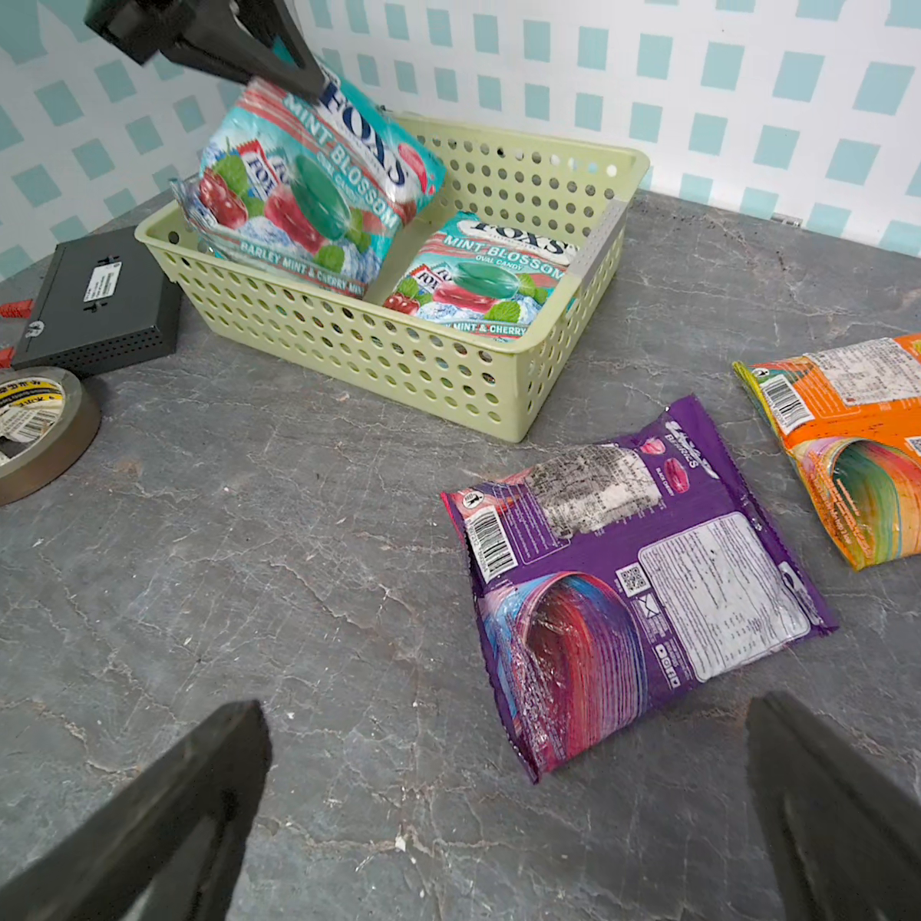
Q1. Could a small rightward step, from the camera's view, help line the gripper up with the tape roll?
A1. no

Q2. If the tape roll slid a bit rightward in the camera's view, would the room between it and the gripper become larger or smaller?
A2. smaller

